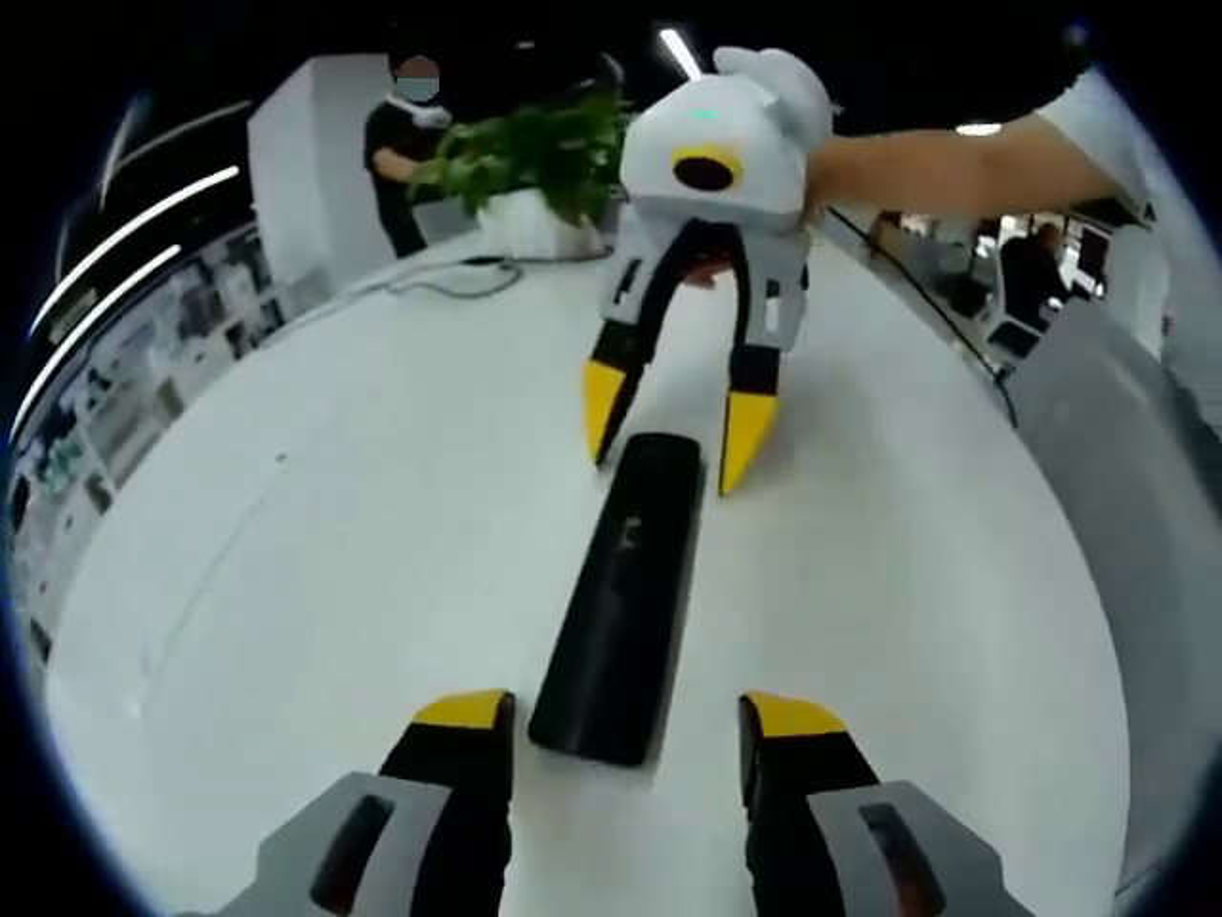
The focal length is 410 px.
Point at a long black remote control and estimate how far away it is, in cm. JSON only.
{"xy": [604, 682], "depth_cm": 12.0}
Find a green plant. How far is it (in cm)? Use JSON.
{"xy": [558, 151], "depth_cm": 38.8}
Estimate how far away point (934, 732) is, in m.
0.10
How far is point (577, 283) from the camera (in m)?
0.45
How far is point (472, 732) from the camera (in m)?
0.07
